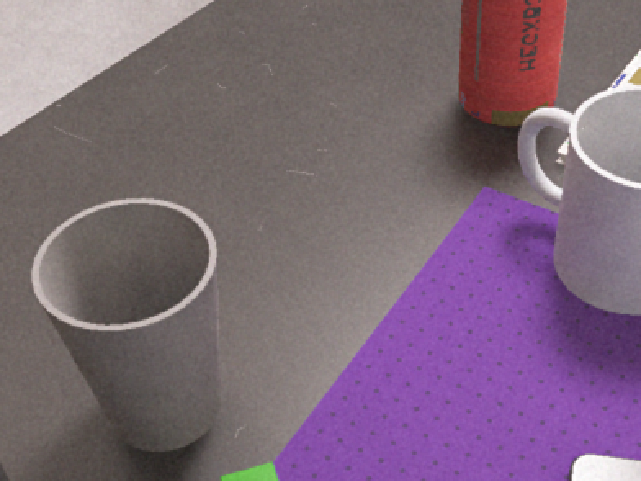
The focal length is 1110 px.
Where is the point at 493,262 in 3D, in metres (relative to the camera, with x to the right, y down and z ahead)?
(0.099, 0.013, 0.630)

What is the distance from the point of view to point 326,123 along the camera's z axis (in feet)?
2.394

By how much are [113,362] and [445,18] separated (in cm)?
42.2

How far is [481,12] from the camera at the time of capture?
660 millimetres

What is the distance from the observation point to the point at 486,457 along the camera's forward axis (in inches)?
21.16

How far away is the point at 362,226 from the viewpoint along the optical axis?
66.0cm

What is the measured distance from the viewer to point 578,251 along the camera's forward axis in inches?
23.12

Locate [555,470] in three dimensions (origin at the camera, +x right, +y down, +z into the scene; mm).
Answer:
(114, 112, 529)

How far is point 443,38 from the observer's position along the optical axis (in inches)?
31.07

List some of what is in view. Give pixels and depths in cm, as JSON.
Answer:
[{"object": "mug", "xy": [623, 221], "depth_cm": 55.1}]

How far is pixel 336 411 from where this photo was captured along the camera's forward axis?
1.848 ft

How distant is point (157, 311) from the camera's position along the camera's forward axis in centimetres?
56.8
